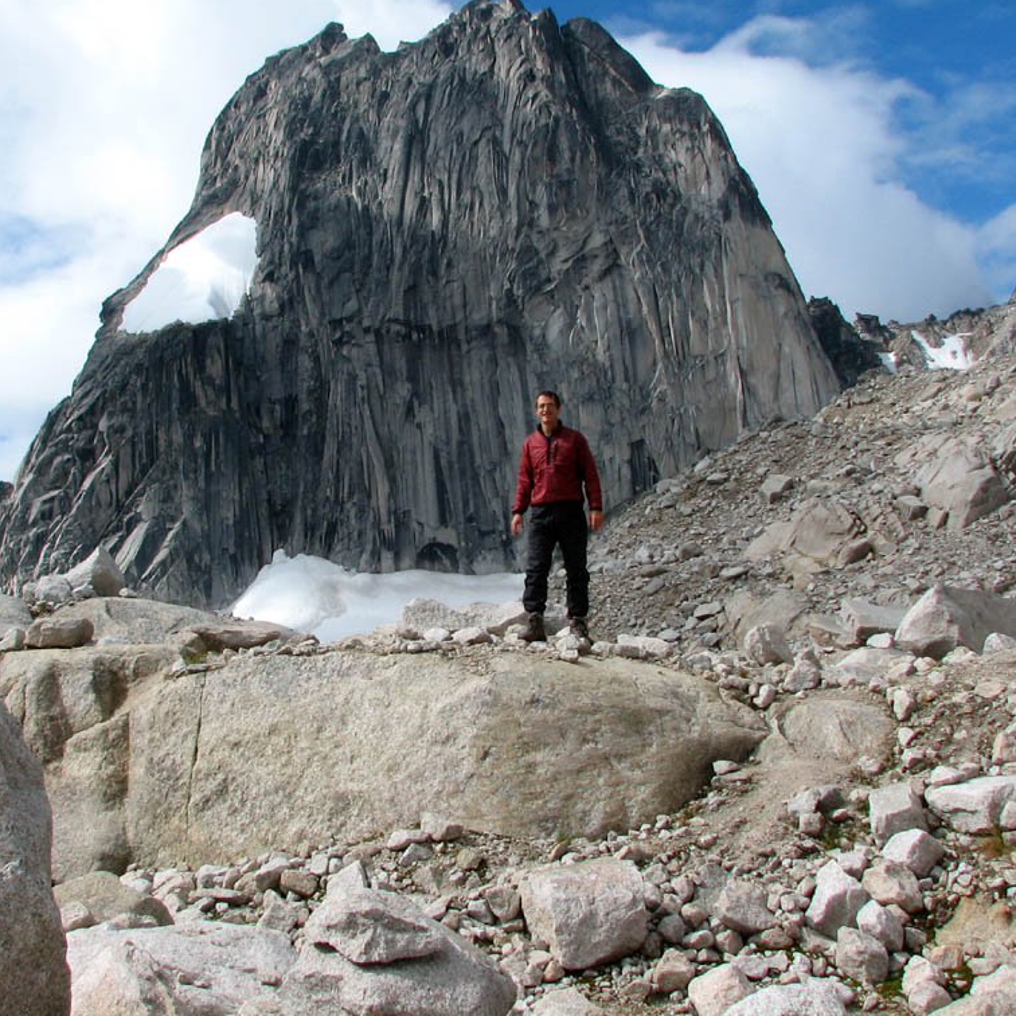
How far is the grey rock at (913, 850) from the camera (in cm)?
506.2
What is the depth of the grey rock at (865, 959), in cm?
451.2
